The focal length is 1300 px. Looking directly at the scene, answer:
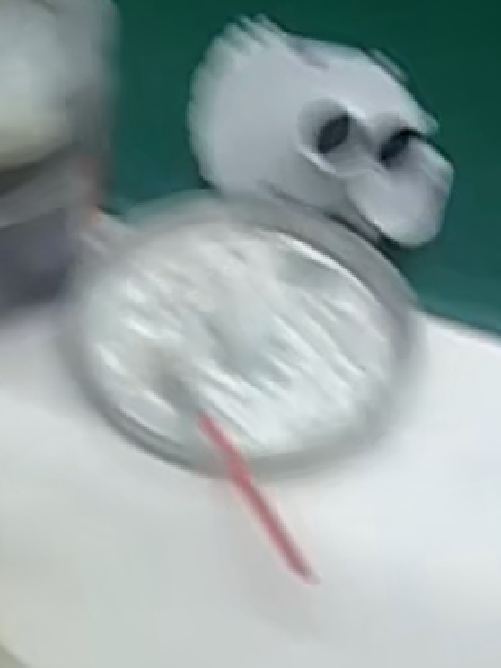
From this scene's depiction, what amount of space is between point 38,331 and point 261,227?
0.358 ft

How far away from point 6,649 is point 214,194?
0.227 m

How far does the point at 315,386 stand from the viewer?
0.488 meters

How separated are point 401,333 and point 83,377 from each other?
4.85 inches

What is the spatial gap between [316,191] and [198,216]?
0.051 meters

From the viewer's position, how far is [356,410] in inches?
18.96

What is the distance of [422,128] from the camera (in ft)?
1.756

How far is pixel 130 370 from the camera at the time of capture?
1.591 ft

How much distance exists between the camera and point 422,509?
1.479 ft

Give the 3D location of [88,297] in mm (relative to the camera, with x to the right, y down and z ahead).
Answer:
(-63, -14, 504)

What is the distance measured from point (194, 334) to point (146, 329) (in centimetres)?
1.9

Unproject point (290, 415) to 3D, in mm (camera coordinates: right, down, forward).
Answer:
(14, 30, 478)

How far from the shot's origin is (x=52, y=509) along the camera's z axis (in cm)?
43.9

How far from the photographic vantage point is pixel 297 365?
19.49 inches

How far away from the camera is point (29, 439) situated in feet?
1.502

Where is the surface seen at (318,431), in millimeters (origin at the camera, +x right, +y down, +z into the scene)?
(25, 36, 474)

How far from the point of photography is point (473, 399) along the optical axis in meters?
0.492
